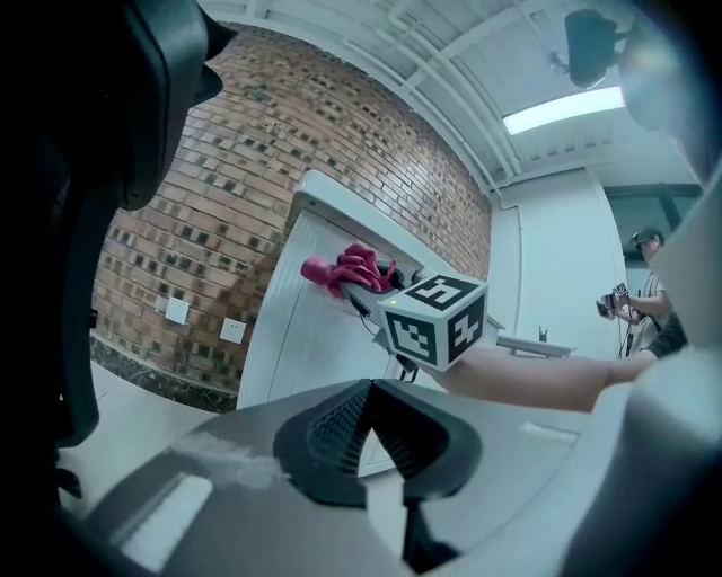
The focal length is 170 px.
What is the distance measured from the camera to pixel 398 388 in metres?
0.091

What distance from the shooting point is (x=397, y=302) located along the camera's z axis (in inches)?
6.12

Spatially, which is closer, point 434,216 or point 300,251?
point 300,251

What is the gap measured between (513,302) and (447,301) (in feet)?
6.048

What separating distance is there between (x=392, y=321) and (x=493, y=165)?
2737mm

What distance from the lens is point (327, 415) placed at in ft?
0.207

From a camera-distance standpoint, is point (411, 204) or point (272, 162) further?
point (411, 204)

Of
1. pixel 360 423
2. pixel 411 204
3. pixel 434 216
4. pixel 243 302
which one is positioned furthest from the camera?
pixel 434 216

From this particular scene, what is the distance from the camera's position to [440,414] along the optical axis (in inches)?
2.39

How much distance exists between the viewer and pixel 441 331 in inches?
4.92

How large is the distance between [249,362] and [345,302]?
191 mm

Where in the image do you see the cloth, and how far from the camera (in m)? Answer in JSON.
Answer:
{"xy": [348, 271], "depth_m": 0.237}

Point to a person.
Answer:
(648,303)

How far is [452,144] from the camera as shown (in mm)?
1387

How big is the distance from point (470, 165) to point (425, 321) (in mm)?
2436

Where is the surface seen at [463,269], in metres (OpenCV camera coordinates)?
(0.849, -0.179, 1.354)

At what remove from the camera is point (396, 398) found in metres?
0.080

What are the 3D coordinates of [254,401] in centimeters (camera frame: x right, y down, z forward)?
(-18.3, 18.5, 22.4)

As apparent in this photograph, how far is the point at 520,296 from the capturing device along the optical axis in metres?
1.305
